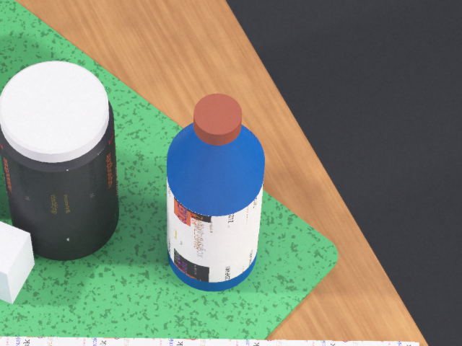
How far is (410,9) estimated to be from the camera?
2.102 m

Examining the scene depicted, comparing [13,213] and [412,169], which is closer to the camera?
[13,213]

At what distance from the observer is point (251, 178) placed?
1123 mm

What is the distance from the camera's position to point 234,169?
1.111 meters

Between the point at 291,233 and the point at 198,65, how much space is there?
0.160 m

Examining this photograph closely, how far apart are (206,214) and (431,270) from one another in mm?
830

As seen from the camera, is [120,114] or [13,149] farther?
[120,114]

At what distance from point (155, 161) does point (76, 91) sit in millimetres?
162

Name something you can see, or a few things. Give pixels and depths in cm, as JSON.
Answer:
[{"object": "jar", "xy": [60, 159], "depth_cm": 111.9}]

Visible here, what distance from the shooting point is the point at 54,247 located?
121.7 centimetres

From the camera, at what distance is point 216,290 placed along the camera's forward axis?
123.1cm

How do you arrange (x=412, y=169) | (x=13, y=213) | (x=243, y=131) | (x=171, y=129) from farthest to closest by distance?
(x=412, y=169)
(x=171, y=129)
(x=13, y=213)
(x=243, y=131)

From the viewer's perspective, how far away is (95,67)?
4.341 feet

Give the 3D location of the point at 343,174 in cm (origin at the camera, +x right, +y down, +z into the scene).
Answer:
(12.7, 0.1, 198.6)

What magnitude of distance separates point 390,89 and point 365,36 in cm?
7.8

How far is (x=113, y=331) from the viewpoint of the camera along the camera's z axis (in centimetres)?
121.4

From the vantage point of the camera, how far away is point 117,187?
1.217 meters

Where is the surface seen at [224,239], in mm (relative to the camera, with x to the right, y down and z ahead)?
(-4, 44, 1166)
